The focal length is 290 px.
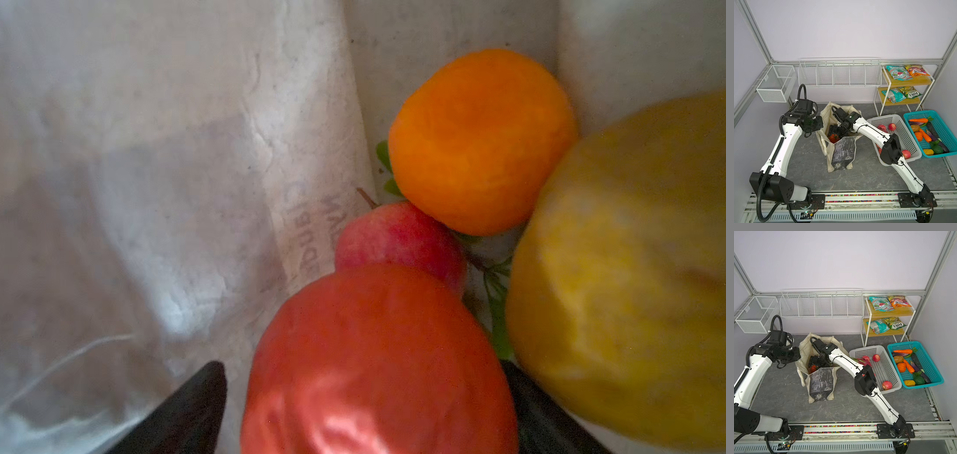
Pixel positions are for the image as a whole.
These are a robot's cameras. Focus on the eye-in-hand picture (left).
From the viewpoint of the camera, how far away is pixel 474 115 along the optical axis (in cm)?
8.8

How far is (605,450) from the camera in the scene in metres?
0.064

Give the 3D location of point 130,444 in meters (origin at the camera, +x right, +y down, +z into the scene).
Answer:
(-0.048, 0.042, 0.062)

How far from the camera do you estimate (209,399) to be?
0.281ft

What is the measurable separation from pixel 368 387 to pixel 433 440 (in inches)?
0.66

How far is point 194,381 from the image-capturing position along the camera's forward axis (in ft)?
0.267

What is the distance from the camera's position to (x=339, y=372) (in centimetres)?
7.0

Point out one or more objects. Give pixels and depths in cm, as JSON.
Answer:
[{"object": "tomato", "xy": [379, 393], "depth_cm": 6.7}]

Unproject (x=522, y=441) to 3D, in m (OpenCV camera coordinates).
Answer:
(0.043, 0.054, 0.084)

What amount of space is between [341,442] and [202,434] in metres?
0.047

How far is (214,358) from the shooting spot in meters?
0.177

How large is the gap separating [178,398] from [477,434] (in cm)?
7.2

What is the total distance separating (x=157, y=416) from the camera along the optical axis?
6.9 centimetres

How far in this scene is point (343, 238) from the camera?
120 mm
